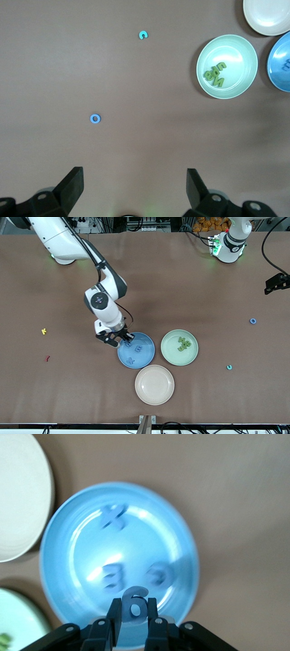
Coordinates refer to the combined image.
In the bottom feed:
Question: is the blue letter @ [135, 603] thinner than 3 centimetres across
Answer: yes

